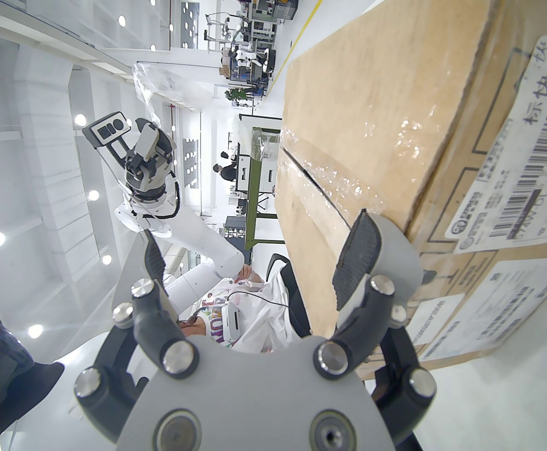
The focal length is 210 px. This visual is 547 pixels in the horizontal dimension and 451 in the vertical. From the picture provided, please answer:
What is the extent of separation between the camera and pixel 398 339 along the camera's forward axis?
0.229 ft

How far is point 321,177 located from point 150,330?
0.15 meters

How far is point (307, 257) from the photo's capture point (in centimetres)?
21.6

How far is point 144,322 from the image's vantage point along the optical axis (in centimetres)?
6.7

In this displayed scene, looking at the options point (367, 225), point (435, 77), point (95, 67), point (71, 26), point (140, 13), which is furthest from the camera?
point (140, 13)

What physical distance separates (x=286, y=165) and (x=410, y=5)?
23.8 cm

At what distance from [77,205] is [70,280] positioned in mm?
1582

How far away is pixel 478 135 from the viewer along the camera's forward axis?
6.3 cm

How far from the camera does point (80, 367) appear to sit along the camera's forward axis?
344mm

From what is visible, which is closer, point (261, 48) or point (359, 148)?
point (359, 148)

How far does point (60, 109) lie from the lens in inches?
144.78

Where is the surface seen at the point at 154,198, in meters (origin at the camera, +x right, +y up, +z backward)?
(-0.205, 0.032, -0.369)

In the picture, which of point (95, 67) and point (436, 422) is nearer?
point (436, 422)

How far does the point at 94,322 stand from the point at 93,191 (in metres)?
2.94

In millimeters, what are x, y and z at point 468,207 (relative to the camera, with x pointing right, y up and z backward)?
(82, 4, -77)

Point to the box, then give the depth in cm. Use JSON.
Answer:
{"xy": [376, 106], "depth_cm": 9.6}

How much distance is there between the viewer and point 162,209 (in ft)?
1.32

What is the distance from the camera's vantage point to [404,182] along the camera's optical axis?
79 mm
